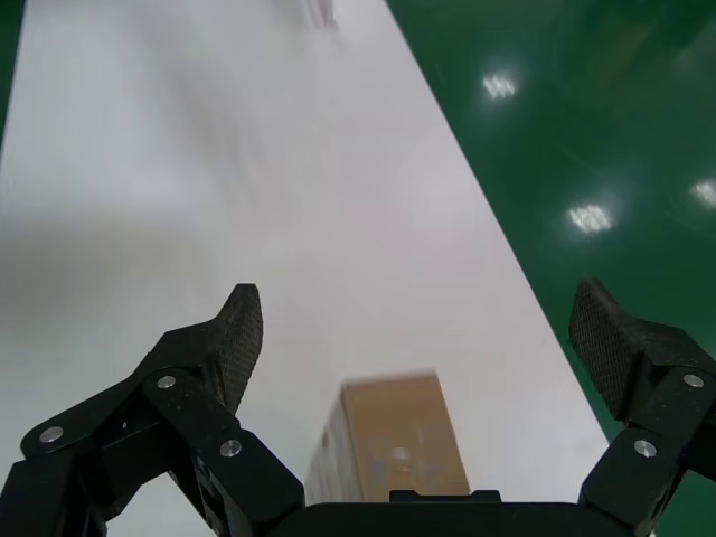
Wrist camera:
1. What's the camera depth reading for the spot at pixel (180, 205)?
56.8 centimeters.
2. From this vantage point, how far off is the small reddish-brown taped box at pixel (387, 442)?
22.5 centimeters.
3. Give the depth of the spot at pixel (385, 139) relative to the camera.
66.9 centimeters.
